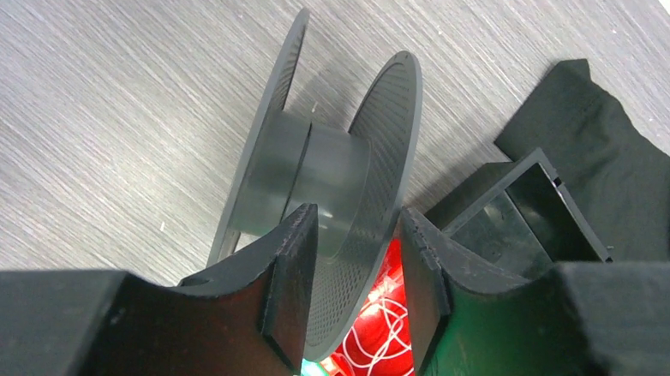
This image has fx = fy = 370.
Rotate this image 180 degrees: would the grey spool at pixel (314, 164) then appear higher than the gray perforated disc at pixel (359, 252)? no
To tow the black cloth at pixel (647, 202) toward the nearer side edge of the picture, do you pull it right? yes
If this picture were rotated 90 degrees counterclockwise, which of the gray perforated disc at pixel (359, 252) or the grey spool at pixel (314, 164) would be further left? the grey spool
